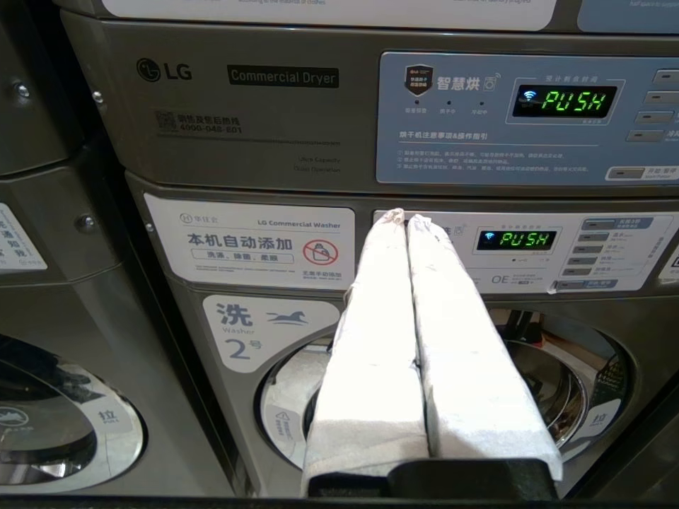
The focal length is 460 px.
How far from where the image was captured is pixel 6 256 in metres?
0.473

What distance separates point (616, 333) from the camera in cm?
51.8

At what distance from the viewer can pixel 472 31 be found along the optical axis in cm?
28.9

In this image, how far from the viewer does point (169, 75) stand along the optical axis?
32.6 centimetres

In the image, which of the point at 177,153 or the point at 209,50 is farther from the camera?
the point at 177,153

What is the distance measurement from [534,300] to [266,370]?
330 mm

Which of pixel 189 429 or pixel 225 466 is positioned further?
pixel 225 466

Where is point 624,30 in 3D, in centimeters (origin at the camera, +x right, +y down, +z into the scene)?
(18.1, -14.2, 28.5)

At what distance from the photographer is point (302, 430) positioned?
2.246 ft

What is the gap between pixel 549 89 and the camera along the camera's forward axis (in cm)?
31.5

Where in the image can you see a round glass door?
(547, 382)

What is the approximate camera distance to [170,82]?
33.0 centimetres

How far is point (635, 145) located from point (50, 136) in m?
0.475

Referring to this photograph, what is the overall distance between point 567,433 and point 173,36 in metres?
0.730

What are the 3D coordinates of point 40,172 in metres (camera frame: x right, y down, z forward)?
(-0.261, -0.072, 0.421)

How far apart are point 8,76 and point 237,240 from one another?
0.211 metres

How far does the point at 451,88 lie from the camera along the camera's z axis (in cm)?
31.5
